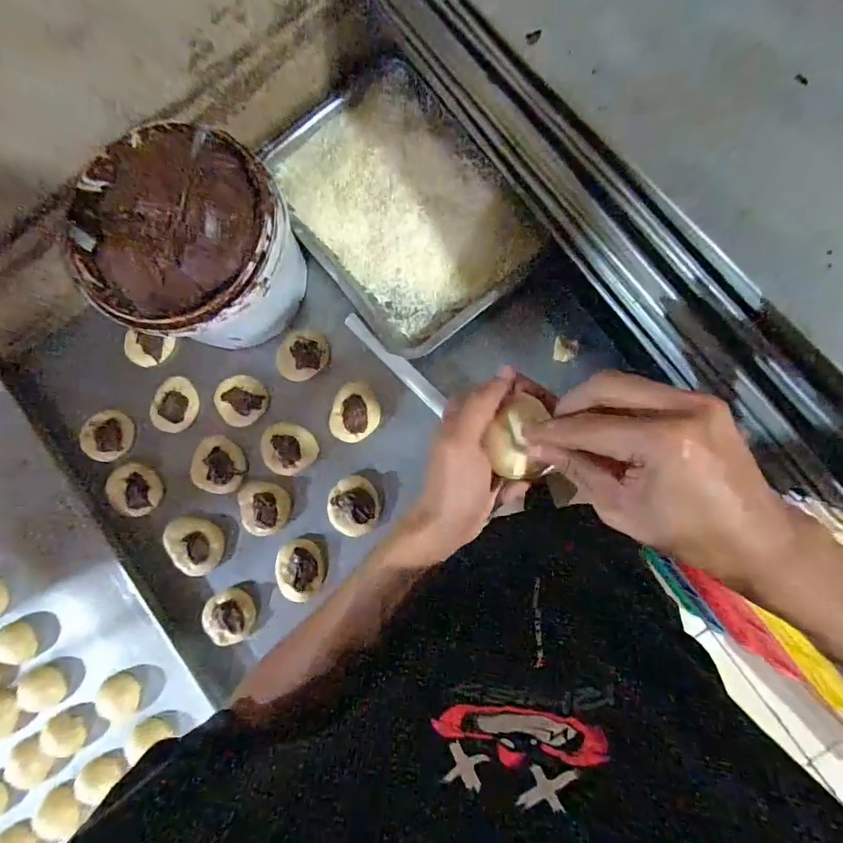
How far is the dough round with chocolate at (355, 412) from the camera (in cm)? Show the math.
Opposite edges: (355, 382), (355, 443)
True size: about 7.8 cm
Size in pixels = 443 - 382 = 61 px
Focal length: about 490 px
Distance from the camera = focal length * true size / size in pixels = 490 * 7.8 / 61 = 62.7 cm
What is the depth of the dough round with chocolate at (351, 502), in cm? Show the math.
Opposite edges: (354, 475), (354, 537)
True size: about 7.9 cm
Size in pixels = 537 - 475 = 62 px
Distance from the camera = focal length * true size / size in pixels = 490 * 7.9 / 62 = 62.4 cm
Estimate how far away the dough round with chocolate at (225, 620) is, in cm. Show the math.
Opposite edges: (229, 588), (229, 646)
True size: about 7.4 cm
Size in pixels = 646 - 588 = 58 px
Distance from the camera = focal length * true size / size in pixels = 490 * 7.4 / 58 = 62.5 cm
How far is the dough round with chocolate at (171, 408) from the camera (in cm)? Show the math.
Opposite edges: (174, 376), (174, 434)
True size: about 7.6 cm
Size in pixels = 434 - 376 = 58 px
Distance from the camera = focal length * true size / size in pixels = 490 * 7.6 / 58 = 64.2 cm
